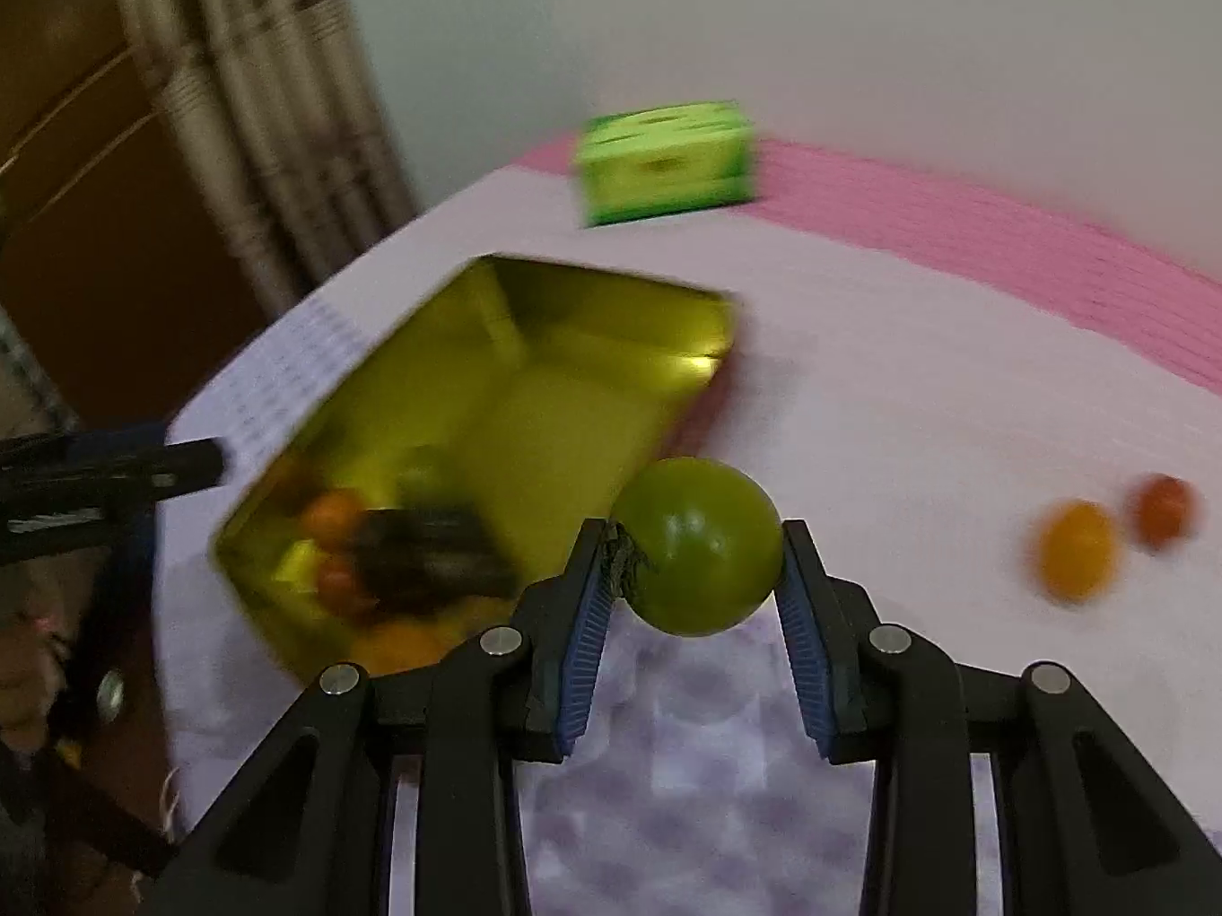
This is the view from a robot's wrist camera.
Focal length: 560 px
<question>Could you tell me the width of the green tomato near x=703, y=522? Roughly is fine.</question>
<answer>Looks like 3 cm.</answer>
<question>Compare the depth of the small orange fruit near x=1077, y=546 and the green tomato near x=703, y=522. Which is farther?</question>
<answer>Looks like the small orange fruit.</answer>
